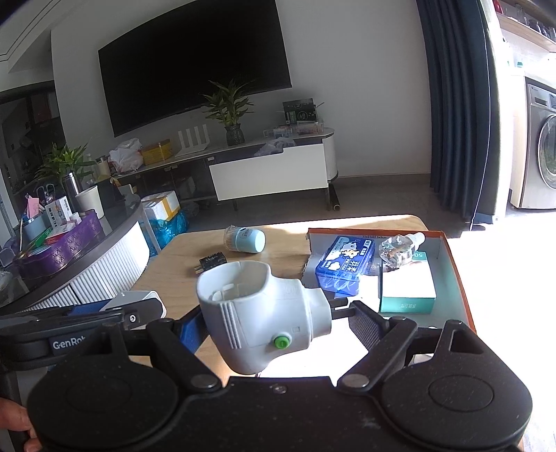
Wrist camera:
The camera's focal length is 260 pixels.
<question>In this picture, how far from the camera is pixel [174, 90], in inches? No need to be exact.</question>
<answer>53</answer>
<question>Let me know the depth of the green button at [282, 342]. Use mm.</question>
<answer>100</answer>
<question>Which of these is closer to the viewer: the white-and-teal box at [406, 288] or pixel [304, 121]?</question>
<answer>white-and-teal box at [406, 288]</answer>
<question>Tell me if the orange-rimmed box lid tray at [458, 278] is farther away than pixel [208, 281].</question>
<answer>yes</answer>
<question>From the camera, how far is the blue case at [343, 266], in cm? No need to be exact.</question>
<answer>30</answer>
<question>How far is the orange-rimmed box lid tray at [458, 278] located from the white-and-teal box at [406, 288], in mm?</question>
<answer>69</answer>
